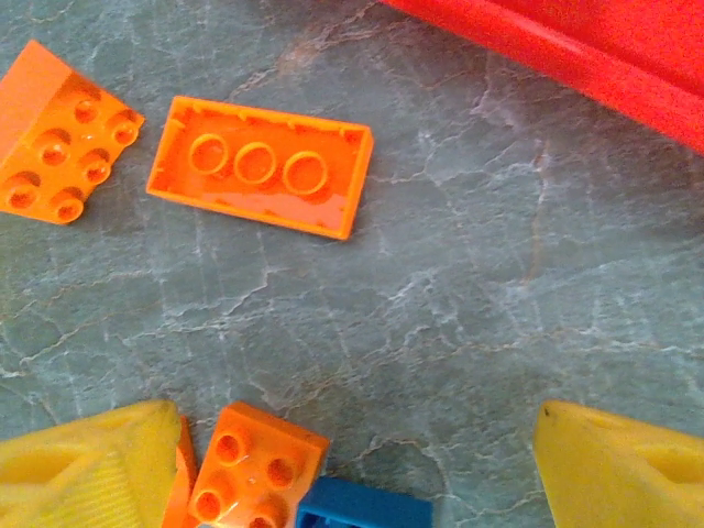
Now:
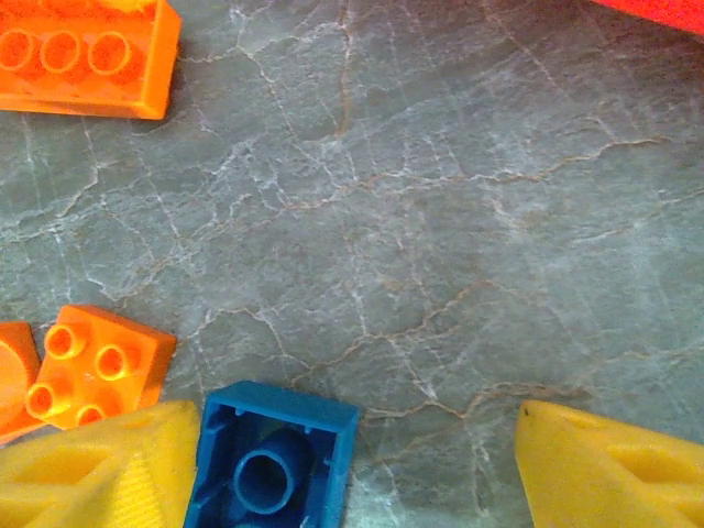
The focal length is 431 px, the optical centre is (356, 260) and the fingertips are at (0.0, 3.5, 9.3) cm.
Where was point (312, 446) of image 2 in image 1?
out of view
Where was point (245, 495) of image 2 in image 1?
out of view
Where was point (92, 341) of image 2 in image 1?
[257, 449]
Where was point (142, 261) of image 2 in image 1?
[308, 374]
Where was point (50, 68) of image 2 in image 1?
[242, 179]
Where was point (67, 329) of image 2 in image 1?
[234, 436]
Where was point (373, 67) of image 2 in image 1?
[567, 217]
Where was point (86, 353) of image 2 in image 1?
[252, 462]
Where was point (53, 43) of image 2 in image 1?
[248, 155]
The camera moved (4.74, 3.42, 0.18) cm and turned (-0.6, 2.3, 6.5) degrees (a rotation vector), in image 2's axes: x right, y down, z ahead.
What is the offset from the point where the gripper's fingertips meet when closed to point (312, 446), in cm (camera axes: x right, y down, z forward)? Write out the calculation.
Same point in image 1: out of view, so can't triangulate
Estimated depth ≈ 10.6 cm
Right of the camera = (x - centre x) * depth / focal length = (312 - 356) * 10.6 / 431 = -1.1 cm
Down from the camera = (y - centre y) * depth / focal length = (446 - 260) * 10.6 / 431 = 4.6 cm
Offset = (right, down, depth) - fingertips = (-1.1, 4.6, 10.6) - (0.0, 3.5, 9.3) = (-1.1, 1.1, 1.3) cm
If I closed now, would that point be between the fingertips? maybe
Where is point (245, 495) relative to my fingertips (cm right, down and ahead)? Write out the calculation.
Same point in image 1: out of view, so can't triangulate
Estimated depth ≈ 9.4 cm
Right of the camera = (x - centre x) * depth / focal length = (245 - 356) * 9.4 / 431 = -2.4 cm
Down from the camera = (y - centre y) * depth / focal length = (495 - 260) * 9.4 / 431 = 5.1 cm
Offset = (right, down, depth) - fingertips = (-2.4, 5.1, 9.4) - (0.0, 3.5, 9.3) = (-2.4, 1.6, 0.1) cm
If I closed now, would that point be between the fingertips? maybe
